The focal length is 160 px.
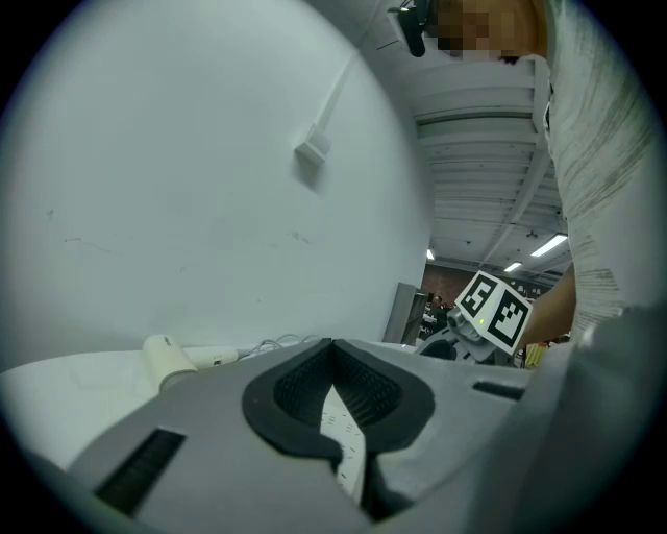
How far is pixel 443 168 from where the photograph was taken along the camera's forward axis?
1.57 metres

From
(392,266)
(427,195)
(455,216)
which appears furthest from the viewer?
(455,216)

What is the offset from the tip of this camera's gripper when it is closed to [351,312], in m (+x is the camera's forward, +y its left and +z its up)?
(0.597, -0.082, -0.164)

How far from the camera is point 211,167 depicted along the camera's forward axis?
0.792 feet

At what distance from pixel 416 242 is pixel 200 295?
153.7 cm

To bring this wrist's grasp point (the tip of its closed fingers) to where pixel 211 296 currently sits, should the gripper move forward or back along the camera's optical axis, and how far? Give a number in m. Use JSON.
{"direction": "forward", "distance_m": 0.178}

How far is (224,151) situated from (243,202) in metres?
0.12

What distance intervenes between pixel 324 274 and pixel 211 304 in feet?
1.14

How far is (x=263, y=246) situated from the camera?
1.191 feet

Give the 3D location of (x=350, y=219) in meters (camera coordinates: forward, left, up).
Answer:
(0.591, -0.071, 0.177)

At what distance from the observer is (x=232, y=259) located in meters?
0.32

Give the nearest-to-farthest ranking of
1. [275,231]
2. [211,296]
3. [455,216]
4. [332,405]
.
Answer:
[332,405] < [211,296] < [275,231] < [455,216]

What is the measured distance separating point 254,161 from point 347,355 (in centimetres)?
41.1

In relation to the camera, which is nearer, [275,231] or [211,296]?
[211,296]

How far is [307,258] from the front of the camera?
472 millimetres

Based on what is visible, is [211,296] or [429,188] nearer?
[211,296]

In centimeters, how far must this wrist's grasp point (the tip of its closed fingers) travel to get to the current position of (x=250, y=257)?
31.6

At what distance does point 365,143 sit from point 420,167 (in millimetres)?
1024

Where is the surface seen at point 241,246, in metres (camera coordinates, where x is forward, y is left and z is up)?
(0.324, 0.204, 0.042)

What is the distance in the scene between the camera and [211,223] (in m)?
0.27

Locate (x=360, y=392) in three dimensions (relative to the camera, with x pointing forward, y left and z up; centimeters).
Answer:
(7.6, -1.6, -7.4)

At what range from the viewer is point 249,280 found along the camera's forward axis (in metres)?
0.35

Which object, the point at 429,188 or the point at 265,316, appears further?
the point at 429,188

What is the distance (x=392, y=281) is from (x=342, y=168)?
782 millimetres

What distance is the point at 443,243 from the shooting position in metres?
3.79

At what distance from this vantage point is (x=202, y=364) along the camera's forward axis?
0.20 metres

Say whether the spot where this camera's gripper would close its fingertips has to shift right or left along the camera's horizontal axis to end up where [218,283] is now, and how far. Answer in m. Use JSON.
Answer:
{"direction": "left", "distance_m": 0.255}
